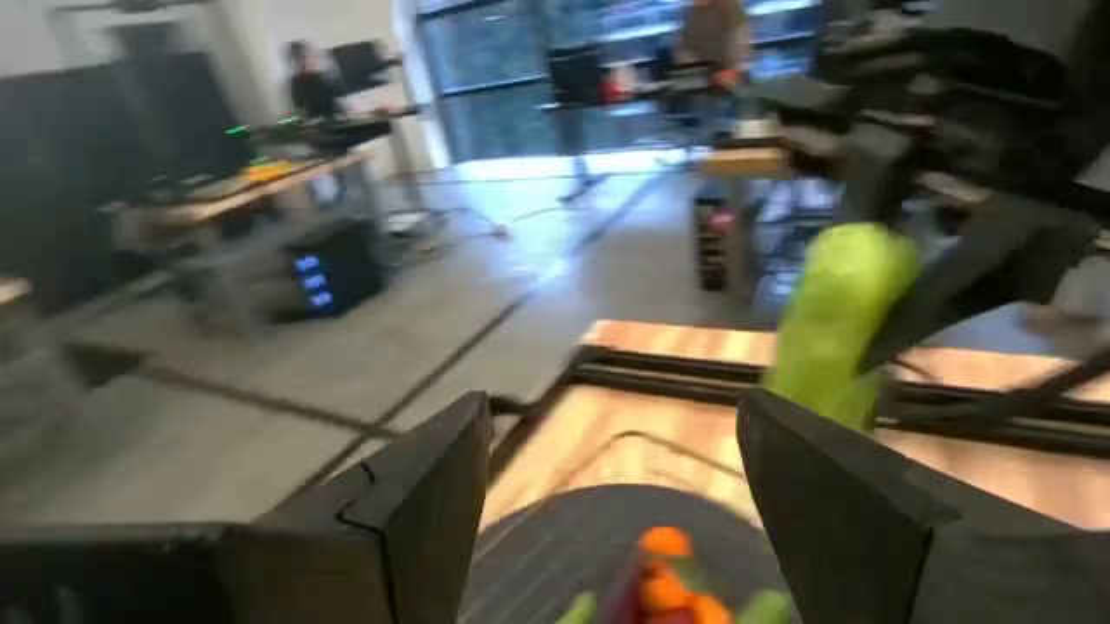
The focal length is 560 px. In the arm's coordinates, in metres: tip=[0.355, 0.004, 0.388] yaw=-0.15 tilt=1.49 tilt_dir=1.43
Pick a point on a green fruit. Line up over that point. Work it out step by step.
Green fruit: at (843, 323)
Spot straight below the gripper: below the image
Error right in the image ≈ 0.087 m
Error up in the image ≈ 0.089 m
Image right, in the arm's axes = (cos(yaw), sin(yaw)) = (cos(-0.15), sin(-0.15)) = (0.989, -0.149)
Image up, in the arm's axes = (-sin(yaw), cos(yaw)) = (0.149, 0.989)
Move = error right × image right + error up × image up = 0.087 × (0.989, -0.149) + 0.089 × (0.149, 0.989) = (0.099, 0.075) m
New position = tip + move = (0.355, 0.004) + (0.099, 0.075) = (0.454, 0.079) m
Distance to move = √(0.099² + 0.075²) = 0.124 m
Lined up already (within 0.02 m)? 0.124 ≥ 0.02, so no
